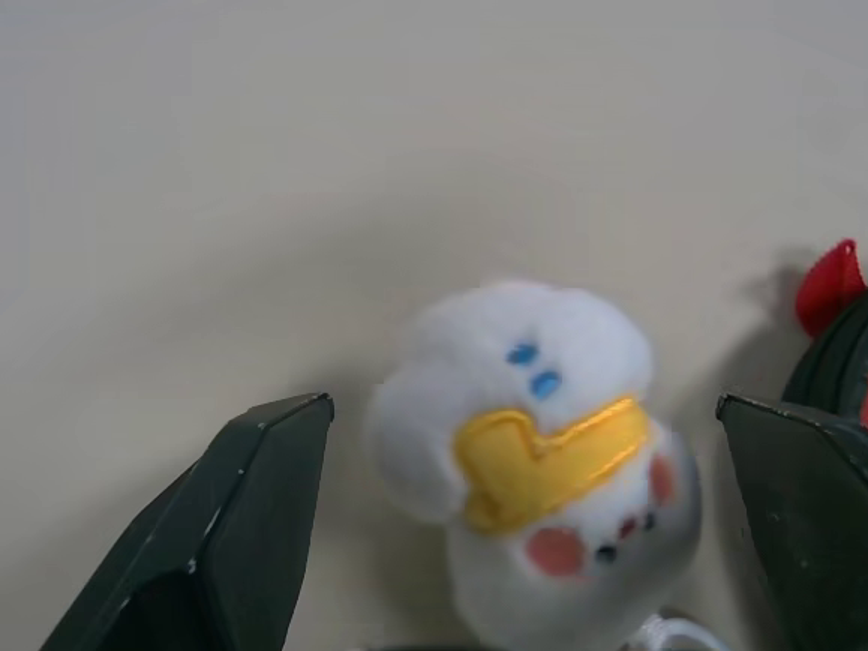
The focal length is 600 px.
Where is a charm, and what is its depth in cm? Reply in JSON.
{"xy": [532, 467], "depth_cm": 8.7}
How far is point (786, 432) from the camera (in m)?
0.083
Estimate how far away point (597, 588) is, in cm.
8.9
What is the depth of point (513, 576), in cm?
8.9
